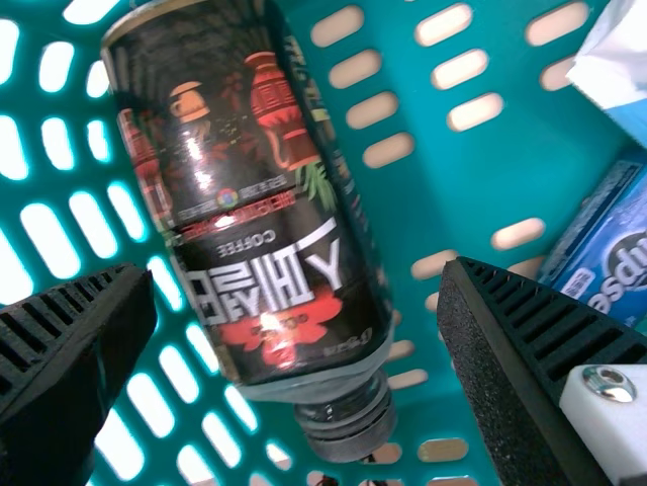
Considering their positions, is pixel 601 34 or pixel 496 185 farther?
pixel 496 185

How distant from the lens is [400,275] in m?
0.181

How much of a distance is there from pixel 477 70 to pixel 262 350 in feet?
0.428

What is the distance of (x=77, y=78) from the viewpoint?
0.442 ft

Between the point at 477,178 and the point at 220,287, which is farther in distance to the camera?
the point at 477,178

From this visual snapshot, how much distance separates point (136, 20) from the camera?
0.356ft

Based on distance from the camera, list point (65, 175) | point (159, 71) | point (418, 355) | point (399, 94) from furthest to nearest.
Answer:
point (418, 355) > point (399, 94) > point (65, 175) > point (159, 71)

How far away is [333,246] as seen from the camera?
117 mm

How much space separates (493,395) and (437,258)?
10.0cm

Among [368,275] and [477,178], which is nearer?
[368,275]

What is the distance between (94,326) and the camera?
8.5 centimetres

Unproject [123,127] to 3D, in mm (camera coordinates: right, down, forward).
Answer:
(-62, -34, 121)

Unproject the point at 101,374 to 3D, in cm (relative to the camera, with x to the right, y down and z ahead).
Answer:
(-4.8, 3.0, 8.5)

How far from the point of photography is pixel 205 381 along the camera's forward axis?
168 mm

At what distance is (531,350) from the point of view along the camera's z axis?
0.253 feet

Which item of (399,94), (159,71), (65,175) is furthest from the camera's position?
(399,94)

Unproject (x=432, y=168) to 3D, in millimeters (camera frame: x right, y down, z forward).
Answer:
(45, -29, 165)

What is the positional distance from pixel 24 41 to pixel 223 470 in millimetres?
164

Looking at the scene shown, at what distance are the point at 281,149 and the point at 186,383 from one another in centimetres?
10.6

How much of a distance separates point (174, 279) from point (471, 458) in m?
0.147

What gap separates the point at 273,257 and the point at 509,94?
113mm

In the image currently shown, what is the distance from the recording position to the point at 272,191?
4.38 inches

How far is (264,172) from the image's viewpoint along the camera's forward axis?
111mm
